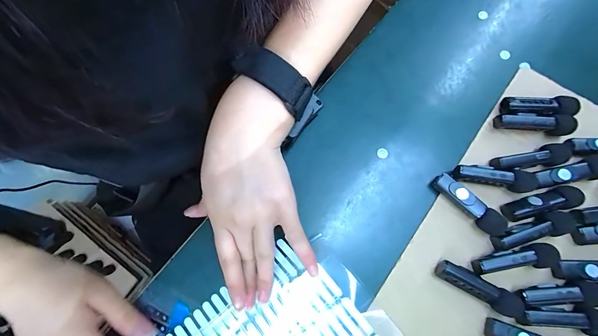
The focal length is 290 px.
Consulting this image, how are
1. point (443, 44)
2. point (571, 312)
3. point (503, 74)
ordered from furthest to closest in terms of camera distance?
point (443, 44)
point (503, 74)
point (571, 312)

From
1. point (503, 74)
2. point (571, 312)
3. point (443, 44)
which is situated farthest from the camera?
point (443, 44)

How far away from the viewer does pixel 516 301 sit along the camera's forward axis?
0.739 ft

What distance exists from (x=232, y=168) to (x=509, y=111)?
254 mm

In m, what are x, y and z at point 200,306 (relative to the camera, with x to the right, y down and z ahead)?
(-0.082, 0.115, 0.240)

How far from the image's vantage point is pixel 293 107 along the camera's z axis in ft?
0.659

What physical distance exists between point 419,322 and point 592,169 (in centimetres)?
20.0

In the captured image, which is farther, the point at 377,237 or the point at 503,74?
the point at 503,74

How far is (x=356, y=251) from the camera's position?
0.252m

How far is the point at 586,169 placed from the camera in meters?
0.251

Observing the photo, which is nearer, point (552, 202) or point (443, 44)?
point (552, 202)

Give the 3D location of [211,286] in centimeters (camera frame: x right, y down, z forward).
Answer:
(-7.4, 10.0, 24.5)

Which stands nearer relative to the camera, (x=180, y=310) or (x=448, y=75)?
(x=180, y=310)

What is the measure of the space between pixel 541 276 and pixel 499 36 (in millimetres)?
242

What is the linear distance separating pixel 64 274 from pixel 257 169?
0.532 feet

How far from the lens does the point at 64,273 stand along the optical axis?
0.697ft

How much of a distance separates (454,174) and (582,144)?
4.73 inches

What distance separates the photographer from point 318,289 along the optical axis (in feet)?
0.799

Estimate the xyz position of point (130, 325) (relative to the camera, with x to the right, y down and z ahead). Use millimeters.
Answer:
(-128, 119, 221)

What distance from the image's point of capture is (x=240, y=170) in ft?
0.654

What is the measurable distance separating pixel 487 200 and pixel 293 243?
0.173m

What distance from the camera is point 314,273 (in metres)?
0.216

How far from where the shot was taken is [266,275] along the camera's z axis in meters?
0.226
